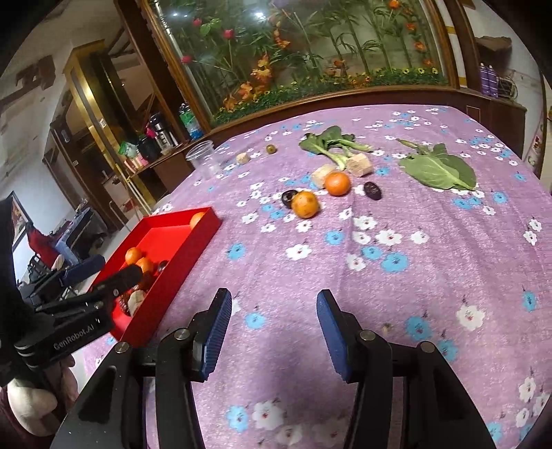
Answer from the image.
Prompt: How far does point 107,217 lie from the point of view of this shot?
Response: Roughly 288.5 centimetres from the viewpoint.

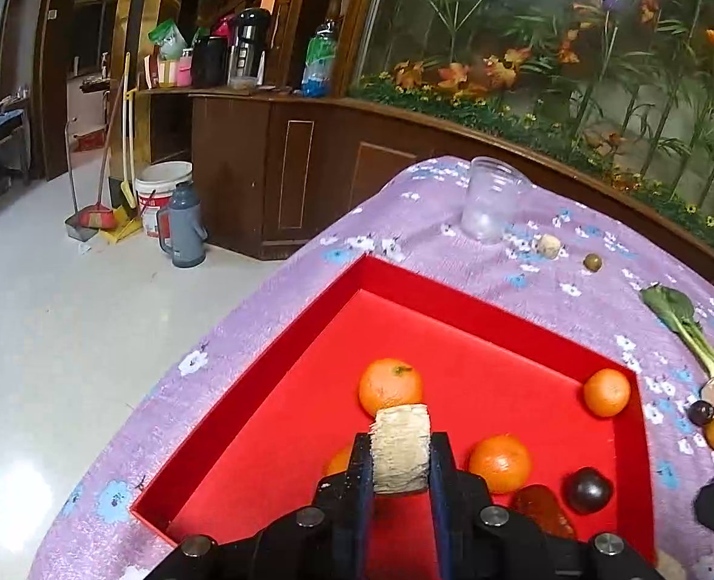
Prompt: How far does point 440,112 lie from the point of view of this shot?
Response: Roughly 125.7 centimetres from the viewpoint.

